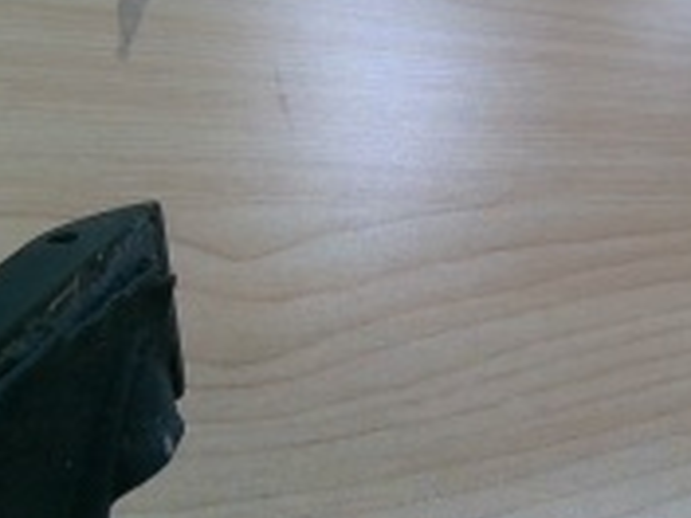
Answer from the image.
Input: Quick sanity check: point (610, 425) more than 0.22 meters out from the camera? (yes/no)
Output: no
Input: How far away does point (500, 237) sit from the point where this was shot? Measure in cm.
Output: About 18.2 centimeters.
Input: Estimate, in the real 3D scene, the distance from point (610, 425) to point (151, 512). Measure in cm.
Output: approx 7.8 centimeters
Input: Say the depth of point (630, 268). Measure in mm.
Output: The camera is 181 millimeters from point (630, 268).
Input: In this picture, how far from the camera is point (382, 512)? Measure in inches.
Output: About 5.3 inches from the camera.
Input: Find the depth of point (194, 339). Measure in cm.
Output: It's roughly 15.4 centimeters from the lens.
